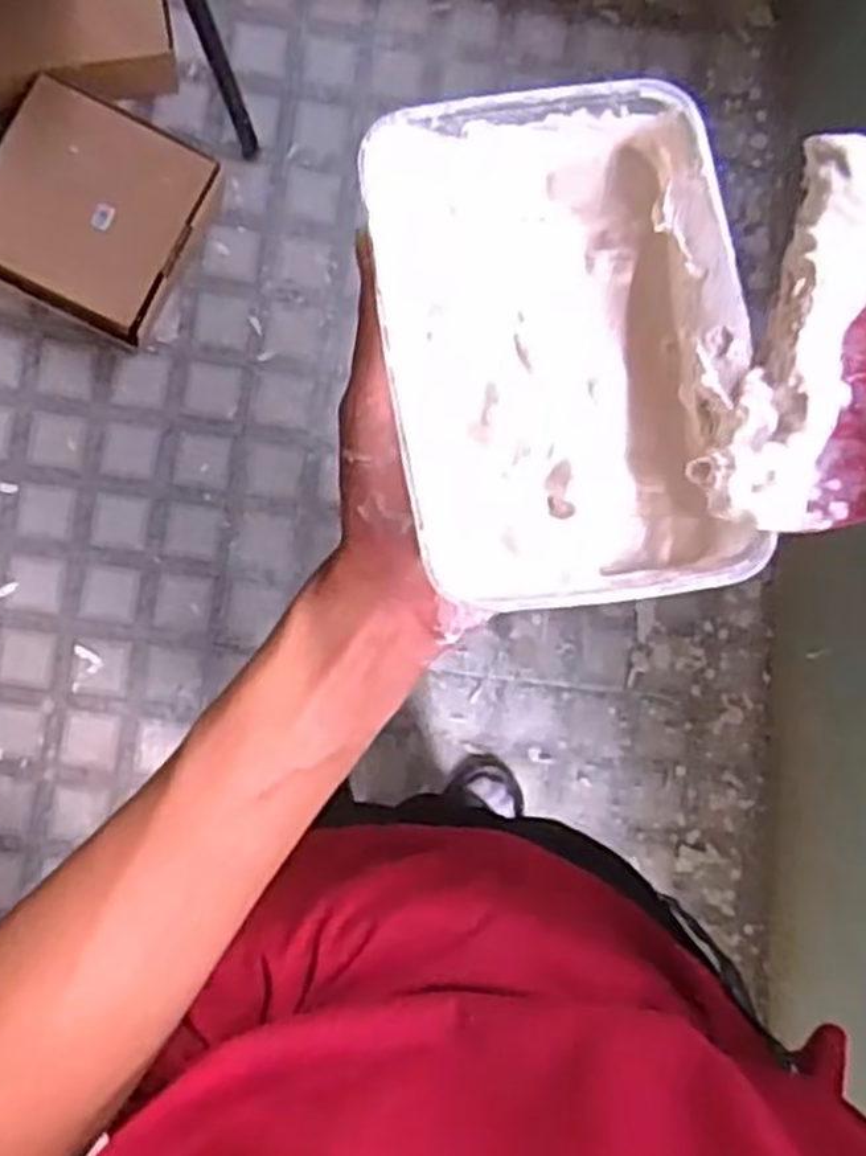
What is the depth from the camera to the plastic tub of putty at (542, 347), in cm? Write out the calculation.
Opposite edges: (529, 89), (606, 604)
Real size parallel to the image plane: about 17.4 cm
Apparent size = sqrt((606 - 529)^2 + (604 - 89)^2) = 521 px
Focal length: about 1020 px
Depth = focal length * real size / apparent size = 1020 * 17.4 / 521 = 34.1 cm
